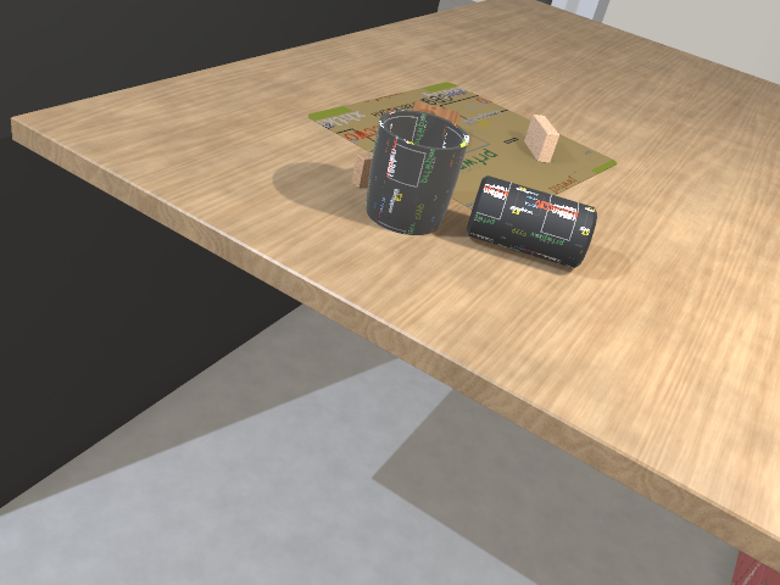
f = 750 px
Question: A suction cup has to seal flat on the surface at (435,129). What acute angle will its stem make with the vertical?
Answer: Approximately 90 degrees

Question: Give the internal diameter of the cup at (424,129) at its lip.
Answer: Approximately 8cm

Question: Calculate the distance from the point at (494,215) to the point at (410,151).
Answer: Approximately 11cm

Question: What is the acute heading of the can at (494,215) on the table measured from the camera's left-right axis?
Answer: Approximately 14 degrees

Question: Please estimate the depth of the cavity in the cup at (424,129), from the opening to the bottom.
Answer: Approximately 10cm

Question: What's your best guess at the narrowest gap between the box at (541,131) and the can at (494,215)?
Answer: Approximately 21cm

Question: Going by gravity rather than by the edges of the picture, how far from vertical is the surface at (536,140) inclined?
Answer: Approximately 0 degrees

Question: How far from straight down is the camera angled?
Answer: Approximately 56 degrees

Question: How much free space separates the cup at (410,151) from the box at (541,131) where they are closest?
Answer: Approximately 23cm

